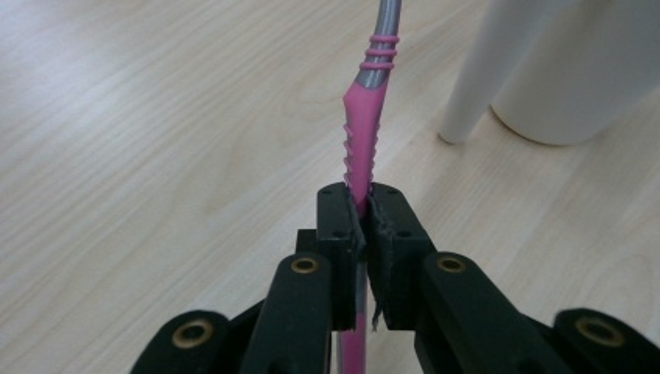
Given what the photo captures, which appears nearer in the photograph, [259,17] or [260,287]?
[260,287]

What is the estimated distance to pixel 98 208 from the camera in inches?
7.09

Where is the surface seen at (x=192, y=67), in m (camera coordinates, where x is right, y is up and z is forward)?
(-0.092, 0.079, 0.223)

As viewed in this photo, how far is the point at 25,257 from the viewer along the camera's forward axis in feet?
0.552

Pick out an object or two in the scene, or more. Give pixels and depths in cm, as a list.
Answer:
- toothbrush [358, 133]: 9.0 cm

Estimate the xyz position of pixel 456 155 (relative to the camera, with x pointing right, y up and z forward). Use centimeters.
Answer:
(7.3, 1.9, 19.6)

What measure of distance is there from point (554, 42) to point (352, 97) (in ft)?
0.386

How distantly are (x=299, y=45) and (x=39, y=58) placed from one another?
0.175 meters

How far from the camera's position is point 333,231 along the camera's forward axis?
0.078 metres

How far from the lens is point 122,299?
0.160 m

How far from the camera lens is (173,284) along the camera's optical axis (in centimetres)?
16.4

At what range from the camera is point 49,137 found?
0.199 m

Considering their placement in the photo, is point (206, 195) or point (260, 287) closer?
point (260, 287)

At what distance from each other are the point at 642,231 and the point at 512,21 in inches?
5.59

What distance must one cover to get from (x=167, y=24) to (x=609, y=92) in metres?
0.271

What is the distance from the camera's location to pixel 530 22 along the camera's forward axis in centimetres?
11.6

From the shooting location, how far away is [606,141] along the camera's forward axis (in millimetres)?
200

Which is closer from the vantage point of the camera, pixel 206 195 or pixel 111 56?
pixel 206 195
